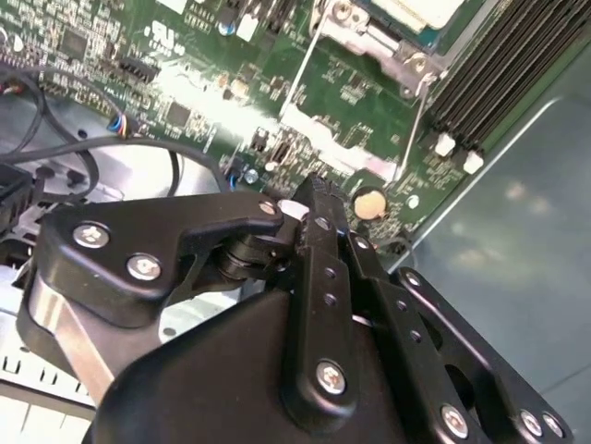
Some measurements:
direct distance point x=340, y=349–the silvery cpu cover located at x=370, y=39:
6.1in.
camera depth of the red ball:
Not found.
